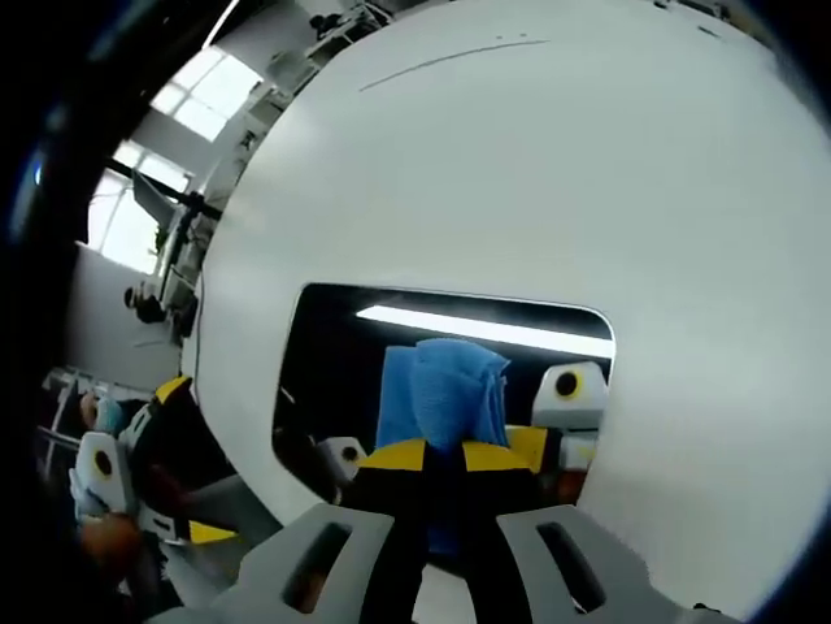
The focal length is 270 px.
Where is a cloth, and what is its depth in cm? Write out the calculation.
Position in the image: (443, 384)
Edges: (441, 450), (447, 339)
Span in the image = √((447 − 441)² + (450 − 339)²) = 111 px
Real span ≈ 4.7 cm
Distance = focal length × real span ÷ span in the image = 270 × 4.7 ÷ 111 = 11.4 cm
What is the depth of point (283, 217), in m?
0.293
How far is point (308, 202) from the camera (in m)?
0.271
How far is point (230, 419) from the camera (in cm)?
26.0
